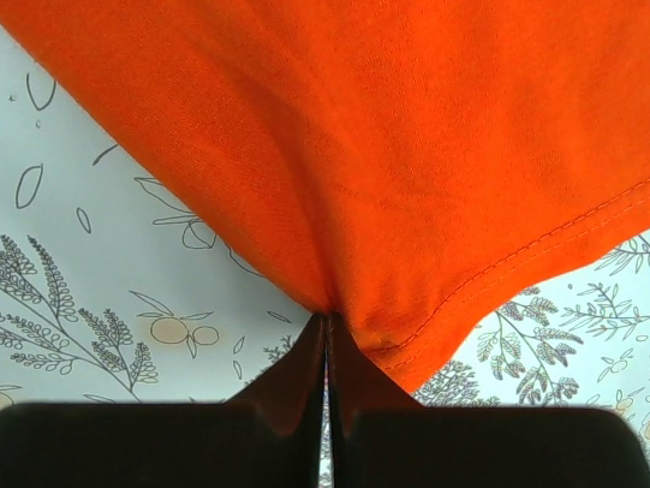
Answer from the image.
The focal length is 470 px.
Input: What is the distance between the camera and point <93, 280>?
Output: around 0.126 m
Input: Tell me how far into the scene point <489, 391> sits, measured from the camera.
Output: around 0.194 m
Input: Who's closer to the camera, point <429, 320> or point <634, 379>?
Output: point <429, 320>
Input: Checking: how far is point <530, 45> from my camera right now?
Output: around 0.109 m
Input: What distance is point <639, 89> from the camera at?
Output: around 0.121 m
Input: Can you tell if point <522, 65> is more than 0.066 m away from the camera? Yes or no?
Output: yes
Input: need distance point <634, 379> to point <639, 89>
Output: around 0.150 m
